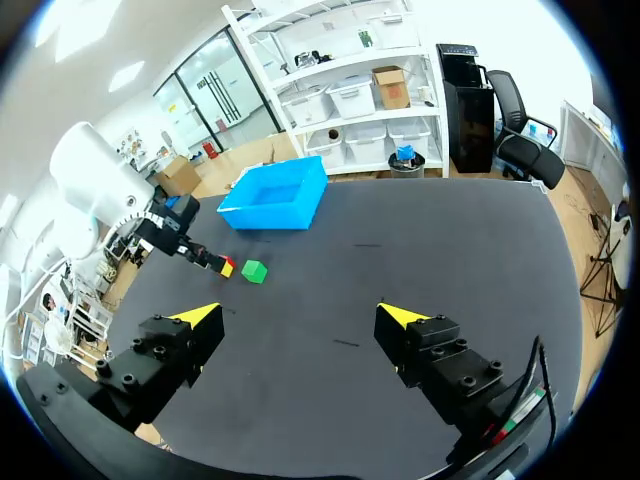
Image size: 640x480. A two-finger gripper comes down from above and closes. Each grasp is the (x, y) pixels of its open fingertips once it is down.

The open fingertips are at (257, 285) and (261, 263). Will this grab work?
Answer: Yes

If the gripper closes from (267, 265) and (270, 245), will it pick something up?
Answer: No

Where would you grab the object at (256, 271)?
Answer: [[249, 291], [264, 259]]

